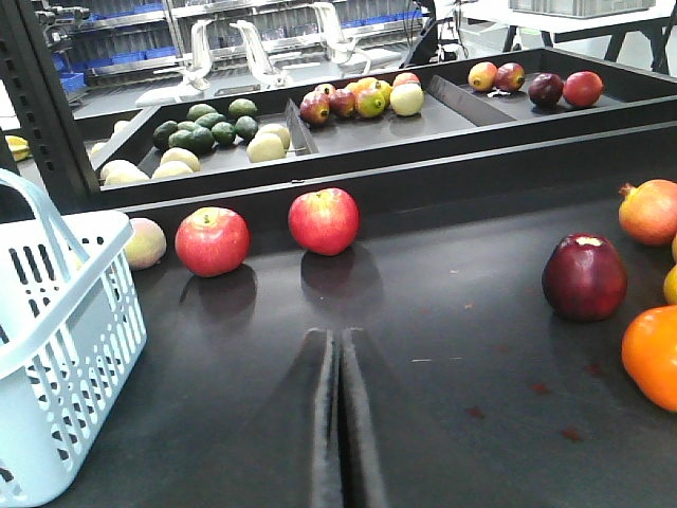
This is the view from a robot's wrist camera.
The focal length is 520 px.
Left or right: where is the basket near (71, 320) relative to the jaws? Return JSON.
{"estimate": "left"}
